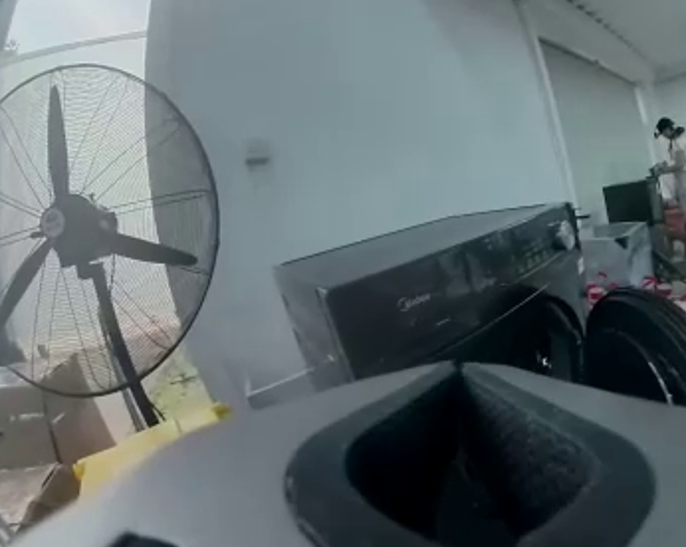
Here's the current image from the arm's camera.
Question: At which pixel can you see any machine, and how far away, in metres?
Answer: x=435, y=288, 0.43 metres

